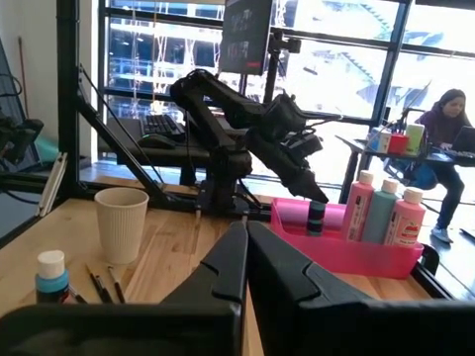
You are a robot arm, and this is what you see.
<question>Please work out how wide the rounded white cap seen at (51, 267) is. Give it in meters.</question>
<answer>0.025</answer>
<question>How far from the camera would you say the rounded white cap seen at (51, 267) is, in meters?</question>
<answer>0.341</answer>
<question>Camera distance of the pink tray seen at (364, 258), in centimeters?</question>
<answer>55.7</answer>
